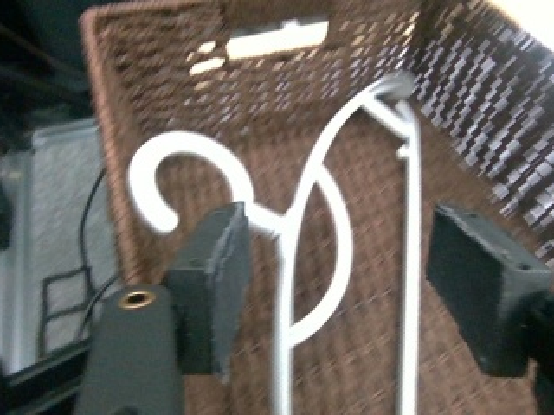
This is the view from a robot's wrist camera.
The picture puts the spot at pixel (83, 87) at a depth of 123.9 centimeters.
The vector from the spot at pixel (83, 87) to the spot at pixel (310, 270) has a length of 123.1 centimeters.
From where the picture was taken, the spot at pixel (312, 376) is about 24.0 centimeters away.
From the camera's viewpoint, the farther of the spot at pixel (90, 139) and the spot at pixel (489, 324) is the spot at pixel (90, 139).
